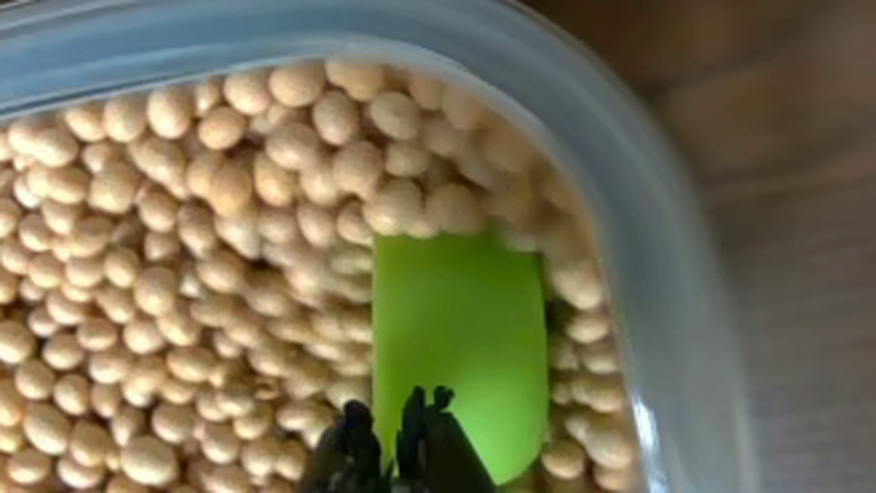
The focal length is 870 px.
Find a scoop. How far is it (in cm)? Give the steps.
Position in the image: (459, 288)
Edges: (373, 360), (545, 360)
Size in the image = 545 − 373 = 172 px
Actual size ≈ 2.2 cm
Distance from the camera = focal length × actual size / size in the image = 870 × 2.2 / 172 = 11.1 cm
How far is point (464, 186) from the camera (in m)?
0.11
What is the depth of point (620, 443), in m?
0.12
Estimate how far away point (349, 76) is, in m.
0.11
